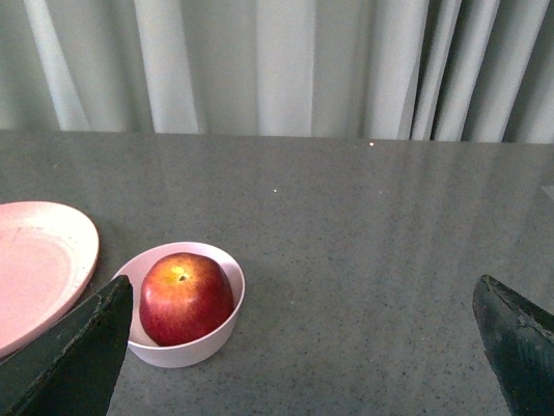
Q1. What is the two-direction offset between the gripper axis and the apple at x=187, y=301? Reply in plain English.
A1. Shift 3.0 inches left and 6.8 inches down.

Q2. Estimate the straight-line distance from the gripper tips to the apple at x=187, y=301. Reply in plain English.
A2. Distance is 10.1 inches.

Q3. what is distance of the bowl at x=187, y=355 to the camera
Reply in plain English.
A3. Close to 13.4 inches.

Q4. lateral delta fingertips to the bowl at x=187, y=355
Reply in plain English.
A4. Roughly 3.0 inches left for the bowl at x=187, y=355.

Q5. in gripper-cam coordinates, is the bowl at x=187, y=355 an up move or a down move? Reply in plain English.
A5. Down, in its own frame.

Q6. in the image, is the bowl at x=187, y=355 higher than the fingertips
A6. No.

